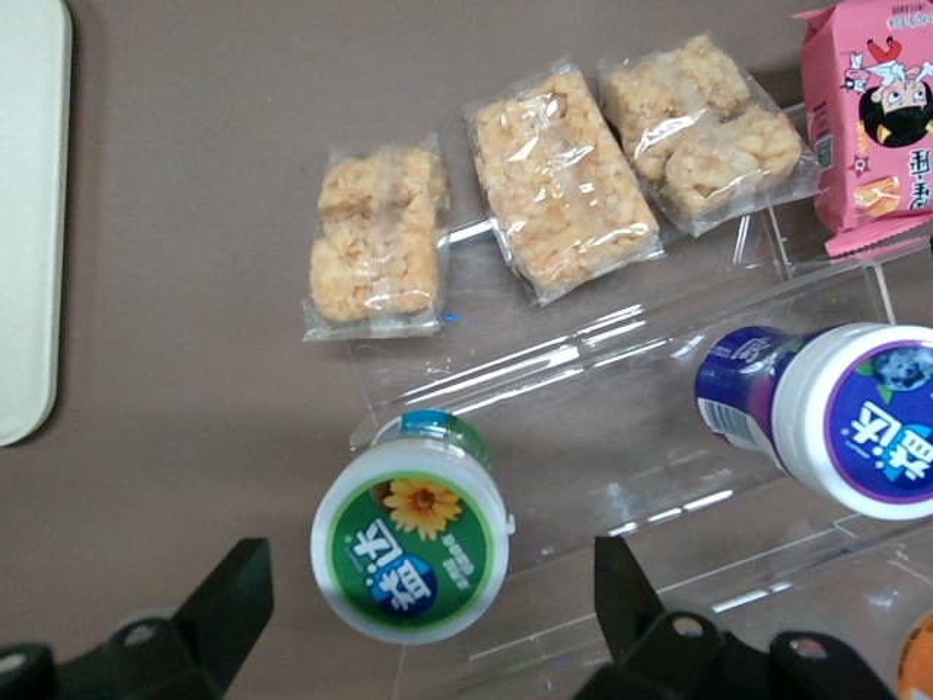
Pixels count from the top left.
If a text caption were centered exactly between the green gum and the blue-lidded canister, on which side of the caption would the green gum be: right or left? Answer: left
Suppose the picture is mirrored top-to-bottom. Is the blue-lidded canister then to the left or right of the green gum? Answer: right
